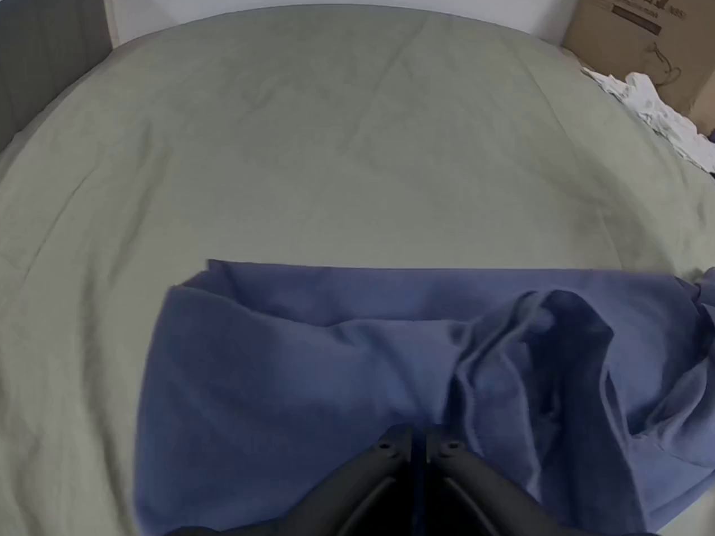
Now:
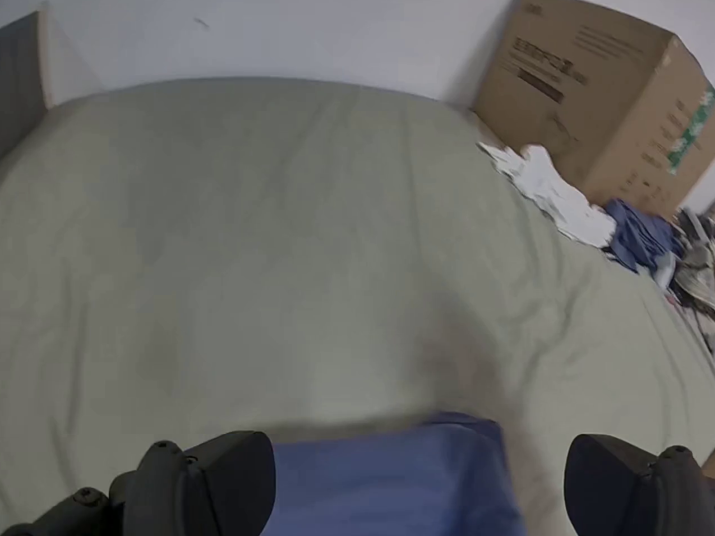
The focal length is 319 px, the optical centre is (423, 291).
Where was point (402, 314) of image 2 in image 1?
[563, 170]
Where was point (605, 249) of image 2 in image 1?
[714, 175]
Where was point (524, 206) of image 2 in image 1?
[638, 121]
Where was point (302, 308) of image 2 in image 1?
[458, 146]
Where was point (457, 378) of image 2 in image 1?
[630, 238]
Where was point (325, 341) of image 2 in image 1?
[491, 177]
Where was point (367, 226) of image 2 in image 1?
[505, 99]
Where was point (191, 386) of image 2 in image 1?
[322, 204]
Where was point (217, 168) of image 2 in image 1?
[329, 49]
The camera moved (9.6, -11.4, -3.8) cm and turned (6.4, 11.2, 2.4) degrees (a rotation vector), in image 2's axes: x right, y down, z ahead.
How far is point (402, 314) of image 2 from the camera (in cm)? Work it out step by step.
In image 1: (563, 170)
Lens distortion: too large to triangulate
Depth ≈ 34.5 cm
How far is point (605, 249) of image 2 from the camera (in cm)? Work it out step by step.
In image 1: (714, 175)
Lens distortion: too large to triangulate
Depth ≈ 62.4 cm
